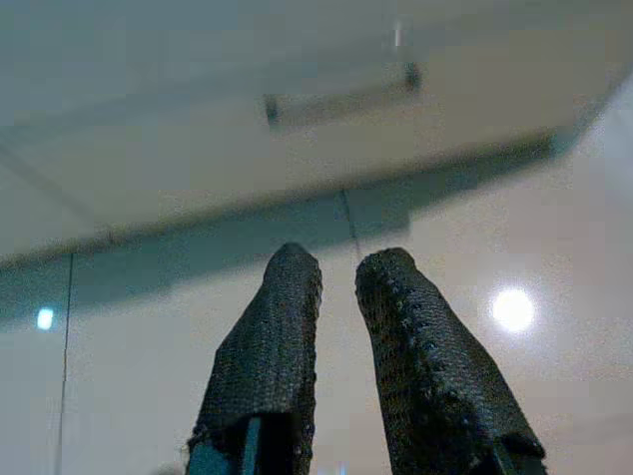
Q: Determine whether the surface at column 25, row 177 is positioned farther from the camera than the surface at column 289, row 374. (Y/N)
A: Y
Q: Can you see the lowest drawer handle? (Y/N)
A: Y
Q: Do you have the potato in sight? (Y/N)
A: N
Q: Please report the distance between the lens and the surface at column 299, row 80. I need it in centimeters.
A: 47.9
